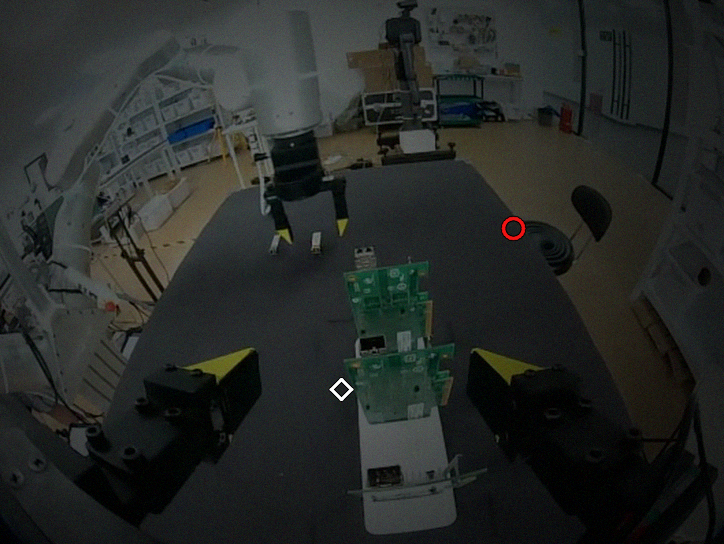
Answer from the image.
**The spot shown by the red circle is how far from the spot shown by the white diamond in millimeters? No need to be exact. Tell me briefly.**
395 mm

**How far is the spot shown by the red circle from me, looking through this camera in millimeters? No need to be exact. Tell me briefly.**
463 mm.

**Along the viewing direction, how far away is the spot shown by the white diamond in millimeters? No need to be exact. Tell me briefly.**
Approximately 299 mm.

